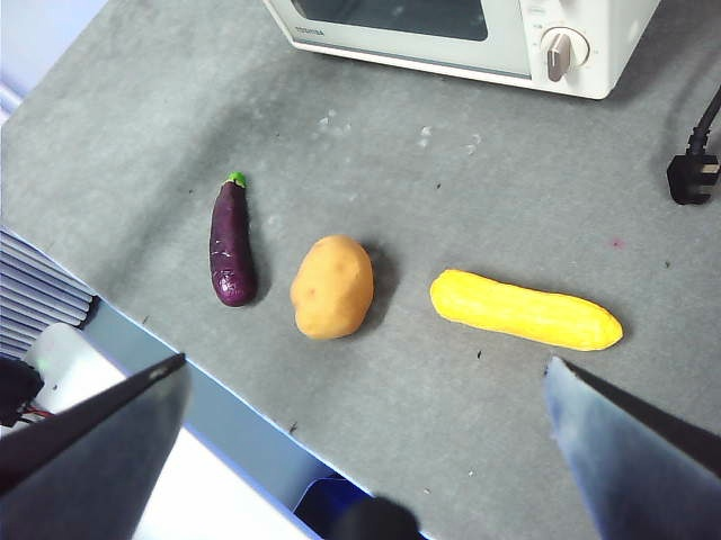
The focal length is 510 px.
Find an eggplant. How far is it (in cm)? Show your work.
Location: (230, 244)
Edges: (210, 242), (249, 238)
Size in pixels = √((249 - 210)² + (242 - 238)²) = 39 px
Physical size ≈ 3.8 cm
Distance from the camera = focal length · physical size / size in pixels = 510 · 3.8 / 39 = 49.7 cm
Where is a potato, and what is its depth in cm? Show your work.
Location: (334, 286)
Edges: (309, 337), (357, 242)
Size in pixels = √((357 - 309)² + (337 - 242)²) = 106 px
Physical size ≈ 8.8 cm
Distance from the camera = focal length · physical size / size in pixels = 510 · 8.8 / 106 = 42.3 cm
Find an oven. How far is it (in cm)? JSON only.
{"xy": [473, 34], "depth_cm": 42.2}
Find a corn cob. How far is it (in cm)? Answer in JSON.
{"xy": [525, 309], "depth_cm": 35.1}
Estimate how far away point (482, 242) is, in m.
0.42
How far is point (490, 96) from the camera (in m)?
0.49
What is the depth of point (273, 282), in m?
0.49
